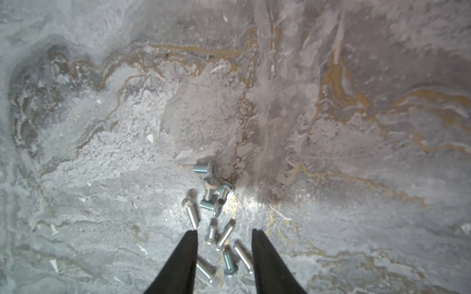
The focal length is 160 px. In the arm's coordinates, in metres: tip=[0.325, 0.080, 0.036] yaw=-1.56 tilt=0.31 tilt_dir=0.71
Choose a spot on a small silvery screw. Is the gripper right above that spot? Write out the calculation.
Small silvery screw: pixel (231, 267)
Going straight down, the gripper lands at: (234, 209)
Error right in the image ≈ -0.002 m
Error up in the image ≈ -0.050 m
Image right, in the arm's axes = (cos(yaw), sin(yaw)) = (cos(-1.56), sin(-1.56)) = (0.011, -1.000)
Image up, in the arm's axes = (-sin(yaw), cos(yaw)) = (1.000, 0.011)
Move = error right × image right + error up × image up = -0.002 × (0.011, -1.000) + (-0.050) × (1.000, 0.011) = (-0.050, 0.001) m
Goal = tip + move = (0.325, 0.080) + (-0.050, 0.001) = (0.275, 0.081) m
Distance to move = √((-0.050)² + 0.001²) = 0.050 m
Lined up (within 0.02 m)? 0.050 ≥ 0.02, so no
